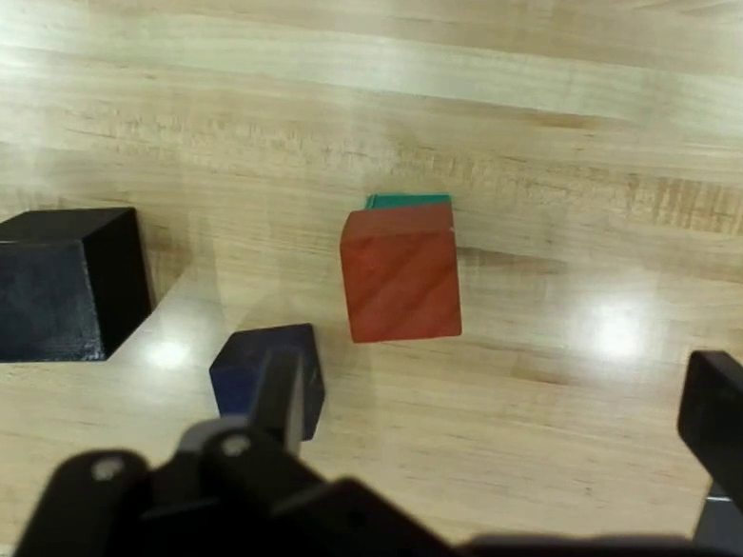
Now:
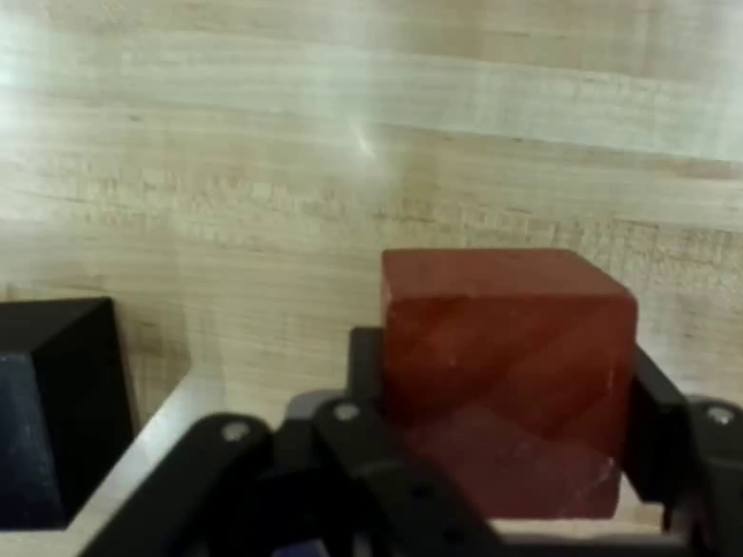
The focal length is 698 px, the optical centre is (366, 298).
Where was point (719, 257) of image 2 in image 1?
[571, 184]
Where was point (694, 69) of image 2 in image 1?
[550, 47]
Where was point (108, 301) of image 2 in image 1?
[133, 210]
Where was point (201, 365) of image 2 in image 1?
[199, 258]
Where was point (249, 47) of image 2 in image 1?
[232, 26]
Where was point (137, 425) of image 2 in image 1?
[153, 301]
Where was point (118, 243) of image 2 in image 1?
[139, 168]
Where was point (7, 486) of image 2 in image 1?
[68, 330]
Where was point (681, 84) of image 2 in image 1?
[540, 58]
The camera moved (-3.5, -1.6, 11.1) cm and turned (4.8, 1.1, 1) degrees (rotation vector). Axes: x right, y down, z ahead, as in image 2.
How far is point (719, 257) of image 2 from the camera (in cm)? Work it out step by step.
Same point in image 1: (571, 184)
Lens distortion: small
Without the rotation = (571, 184) rotated by (-4.8, -1.1, -1) degrees = (553, 240)
Shift in x = 553 - 719 = -166 px
Pixels from centre = 553 - 366 = 187 px
Depth = (focal length * move right - pixels from centre * move ahead) / shift = (698 * (-3.5) - 187 * 11.1) / (-166) = (-2443 - 2075.7) / (-166) = -4518.7 / (-166) = 27.2 cm
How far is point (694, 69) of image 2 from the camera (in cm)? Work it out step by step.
Same point in image 1: (550, 47)
Lens distortion: small
Without the rotation = (550, 47) rotated by (-4.8, -1.1, -1) degrees = (527, 109)
Shift in x = 527 - 694 = -167 px
Pixels from centre = 527 - 366 = 161 px
Depth = (focal length * move right - pixels from centre * move ahead) / shift = (698 * (-3.5) - 161 * 11.1) / (-167) = (-2443 - 1787.1) / (-167) = -4230.1 / (-167) = 25.3 cm
